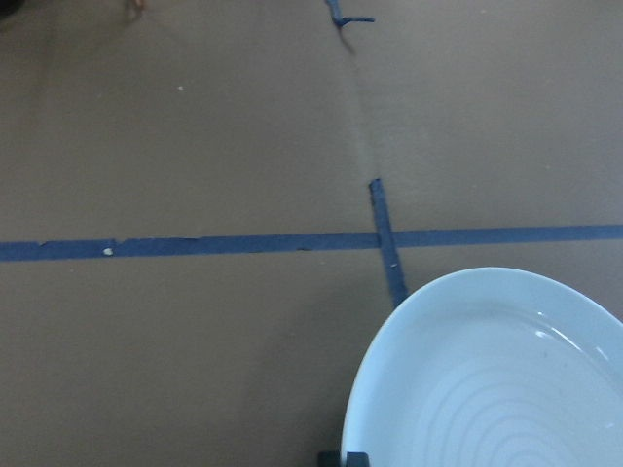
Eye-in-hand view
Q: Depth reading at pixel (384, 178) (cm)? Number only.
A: 26.7
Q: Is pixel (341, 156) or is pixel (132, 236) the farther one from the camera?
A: pixel (341, 156)
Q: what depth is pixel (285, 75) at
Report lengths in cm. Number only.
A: 29.4
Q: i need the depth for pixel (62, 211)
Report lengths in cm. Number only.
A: 21.6
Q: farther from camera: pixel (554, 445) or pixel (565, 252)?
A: pixel (565, 252)
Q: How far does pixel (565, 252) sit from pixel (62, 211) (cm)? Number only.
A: 27.5
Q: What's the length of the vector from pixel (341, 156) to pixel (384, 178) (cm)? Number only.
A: 2.9
